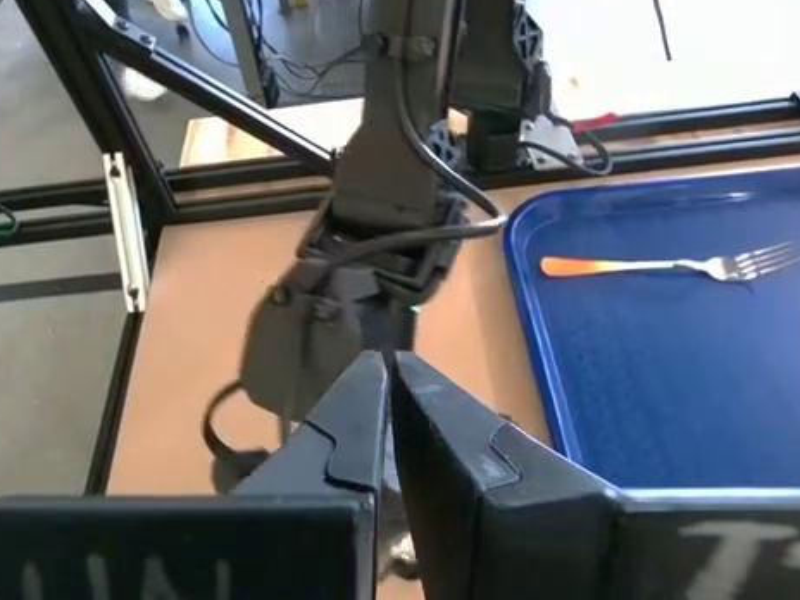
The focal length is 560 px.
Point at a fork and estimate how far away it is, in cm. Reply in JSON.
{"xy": [675, 266], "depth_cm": 51.0}
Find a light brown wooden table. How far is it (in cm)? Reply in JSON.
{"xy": [168, 385], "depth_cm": 50.1}
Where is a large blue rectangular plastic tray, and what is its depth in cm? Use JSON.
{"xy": [692, 368], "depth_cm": 44.9}
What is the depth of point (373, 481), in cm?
6.2
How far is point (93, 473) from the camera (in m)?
0.461
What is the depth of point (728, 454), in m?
0.405
